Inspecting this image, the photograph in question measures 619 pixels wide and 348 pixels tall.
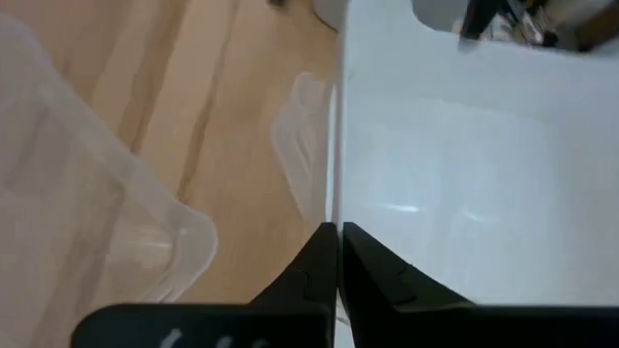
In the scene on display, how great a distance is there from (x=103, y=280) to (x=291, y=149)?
0.647 feet

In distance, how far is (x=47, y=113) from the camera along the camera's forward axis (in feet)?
0.83

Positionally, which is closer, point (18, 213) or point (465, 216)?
point (465, 216)

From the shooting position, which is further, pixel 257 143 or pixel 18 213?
pixel 257 143

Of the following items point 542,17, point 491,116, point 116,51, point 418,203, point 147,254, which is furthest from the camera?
point 542,17

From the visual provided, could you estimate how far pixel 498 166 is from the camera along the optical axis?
0.691ft

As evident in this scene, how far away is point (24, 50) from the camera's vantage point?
0.848 ft

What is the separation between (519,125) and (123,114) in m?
0.30

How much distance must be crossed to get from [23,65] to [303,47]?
26.1 cm

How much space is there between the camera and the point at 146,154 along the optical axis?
27.7cm

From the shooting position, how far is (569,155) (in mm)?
223

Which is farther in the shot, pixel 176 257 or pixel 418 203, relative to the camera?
pixel 176 257

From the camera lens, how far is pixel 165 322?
35 millimetres

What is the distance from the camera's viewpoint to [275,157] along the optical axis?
331mm

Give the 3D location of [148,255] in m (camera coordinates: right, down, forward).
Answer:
(-0.126, 0.064, 0.257)

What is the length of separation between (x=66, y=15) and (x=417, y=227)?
1.079 feet

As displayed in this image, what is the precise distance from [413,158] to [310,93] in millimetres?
201

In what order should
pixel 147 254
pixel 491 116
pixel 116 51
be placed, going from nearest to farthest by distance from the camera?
1. pixel 491 116
2. pixel 147 254
3. pixel 116 51

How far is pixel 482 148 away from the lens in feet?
0.69

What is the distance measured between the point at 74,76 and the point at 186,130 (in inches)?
3.82

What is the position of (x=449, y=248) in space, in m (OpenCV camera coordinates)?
(0.079, 0.042, 0.188)

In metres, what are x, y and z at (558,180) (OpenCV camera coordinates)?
(0.163, 0.004, 0.219)

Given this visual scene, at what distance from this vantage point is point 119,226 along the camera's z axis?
25.4 centimetres
